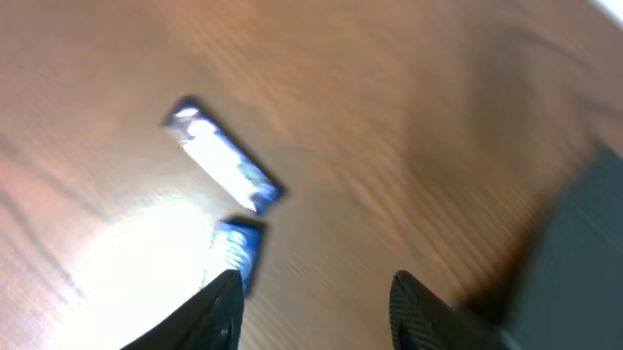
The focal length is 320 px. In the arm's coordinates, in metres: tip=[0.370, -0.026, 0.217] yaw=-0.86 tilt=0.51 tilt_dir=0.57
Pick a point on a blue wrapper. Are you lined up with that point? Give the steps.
Blue wrapper: pixel (219, 156)
Spot straight below the gripper: (295, 219)
Offset right in the picture ~ -0.077 m
Offset up in the picture ~ 0.064 m
Picture right, in the arm's axes = (cos(yaw), sin(yaw)) = (cos(-0.86), sin(-0.86)) = (0.652, -0.758)
Picture up, in the arm's axes = (-sin(yaw), cos(yaw)) = (0.758, 0.652)
Move = offset right * picture right + offset up * picture up = -0.077 * (0.652, -0.758) + 0.064 * (0.758, 0.652) = (-0.002, 0.100) m
Goal = tip + move = (0.370, -0.026) + (-0.002, 0.100) = (0.368, 0.074) m
Length of the move = sqrt((-0.002)**2 + 0.100**2) = 0.100 m
Lined up (within 0.02 m)? 0.100 >= 0.02, so no
